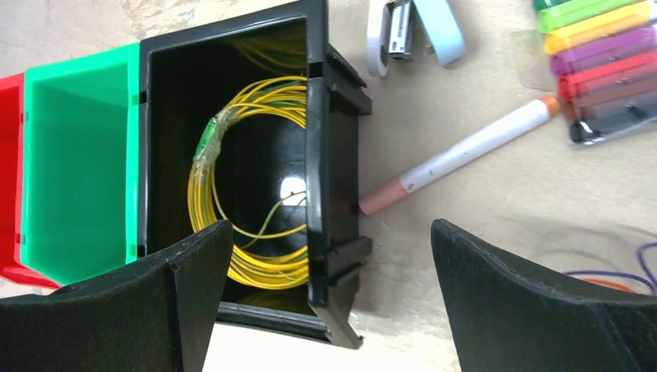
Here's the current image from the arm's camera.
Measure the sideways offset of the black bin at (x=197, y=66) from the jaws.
Left by 0.081 m.
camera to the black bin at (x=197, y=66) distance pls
0.201 m.
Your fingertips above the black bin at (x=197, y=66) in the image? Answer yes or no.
No.
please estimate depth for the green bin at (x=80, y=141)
0.264 m.
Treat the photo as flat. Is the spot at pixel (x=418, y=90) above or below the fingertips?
Above.
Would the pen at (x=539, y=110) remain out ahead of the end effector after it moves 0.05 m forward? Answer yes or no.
Yes.
